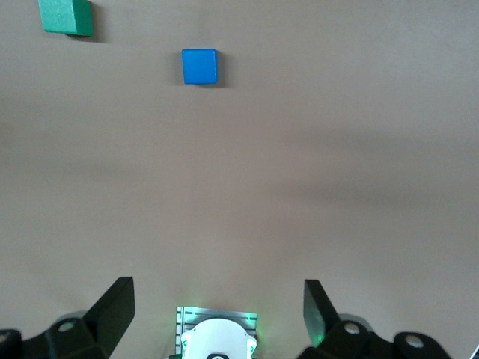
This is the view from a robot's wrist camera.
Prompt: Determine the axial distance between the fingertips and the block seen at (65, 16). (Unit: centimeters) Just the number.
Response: 27.8

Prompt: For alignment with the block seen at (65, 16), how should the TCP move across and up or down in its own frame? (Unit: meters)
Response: left by 0.236 and up by 0.262

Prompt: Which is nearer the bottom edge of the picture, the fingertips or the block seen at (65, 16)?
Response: the fingertips

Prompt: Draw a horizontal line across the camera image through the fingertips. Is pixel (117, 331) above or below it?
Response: below

